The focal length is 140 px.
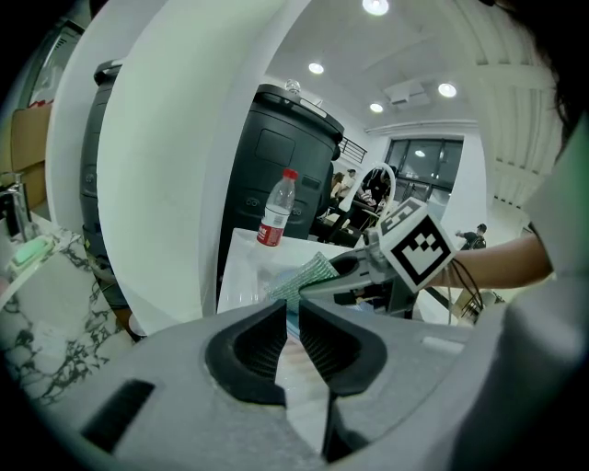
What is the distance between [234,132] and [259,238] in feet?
0.84

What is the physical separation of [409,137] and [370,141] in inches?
78.15

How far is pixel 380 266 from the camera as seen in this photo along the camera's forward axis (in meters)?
0.14

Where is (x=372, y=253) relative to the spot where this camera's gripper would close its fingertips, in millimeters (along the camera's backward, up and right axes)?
(-50, 27, 89)

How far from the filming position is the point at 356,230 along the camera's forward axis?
1.26m

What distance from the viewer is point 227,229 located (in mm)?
597

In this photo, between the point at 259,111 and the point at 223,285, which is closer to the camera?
the point at 223,285

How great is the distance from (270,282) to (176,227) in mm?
211

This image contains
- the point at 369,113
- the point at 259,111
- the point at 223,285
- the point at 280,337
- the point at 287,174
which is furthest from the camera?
the point at 369,113

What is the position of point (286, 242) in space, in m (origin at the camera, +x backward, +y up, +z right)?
(-0.448, -0.031, -0.025)

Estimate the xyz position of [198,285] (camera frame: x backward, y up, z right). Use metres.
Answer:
(-0.225, -0.101, -0.183)

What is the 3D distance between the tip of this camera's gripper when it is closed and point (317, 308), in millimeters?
24

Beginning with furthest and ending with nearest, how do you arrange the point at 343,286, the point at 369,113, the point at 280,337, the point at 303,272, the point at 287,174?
the point at 369,113
the point at 287,174
the point at 303,272
the point at 343,286
the point at 280,337

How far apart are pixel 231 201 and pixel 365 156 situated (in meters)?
7.73

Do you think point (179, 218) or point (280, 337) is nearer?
point (280, 337)

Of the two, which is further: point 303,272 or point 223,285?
point 223,285

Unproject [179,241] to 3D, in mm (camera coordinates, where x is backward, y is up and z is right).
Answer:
(-183, -14, -180)

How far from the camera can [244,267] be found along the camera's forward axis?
29.1cm

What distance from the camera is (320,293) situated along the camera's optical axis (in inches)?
6.65

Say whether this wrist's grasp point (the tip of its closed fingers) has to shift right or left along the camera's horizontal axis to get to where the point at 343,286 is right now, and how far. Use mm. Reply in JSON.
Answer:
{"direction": "right", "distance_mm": 50}

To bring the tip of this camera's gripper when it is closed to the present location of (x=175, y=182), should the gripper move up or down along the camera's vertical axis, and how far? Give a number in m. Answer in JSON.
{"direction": "up", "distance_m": 0.121}

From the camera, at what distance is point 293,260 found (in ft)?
1.30

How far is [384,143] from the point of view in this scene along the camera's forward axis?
5.14 meters

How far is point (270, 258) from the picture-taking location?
1.211 feet

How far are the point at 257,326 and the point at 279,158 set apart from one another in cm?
60.9

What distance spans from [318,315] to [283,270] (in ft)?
0.92

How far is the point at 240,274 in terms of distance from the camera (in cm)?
26.5
